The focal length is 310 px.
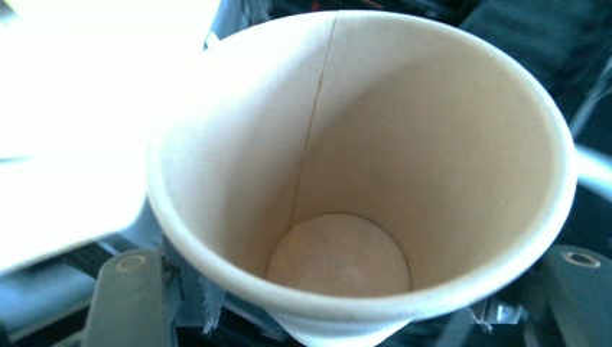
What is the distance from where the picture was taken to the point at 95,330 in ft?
0.17

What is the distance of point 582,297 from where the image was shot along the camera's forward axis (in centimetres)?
5.5

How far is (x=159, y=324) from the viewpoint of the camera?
0.169 ft

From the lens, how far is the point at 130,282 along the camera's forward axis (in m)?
0.06

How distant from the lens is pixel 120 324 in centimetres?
5.2

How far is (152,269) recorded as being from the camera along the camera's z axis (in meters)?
0.06

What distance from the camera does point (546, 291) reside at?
6.2cm
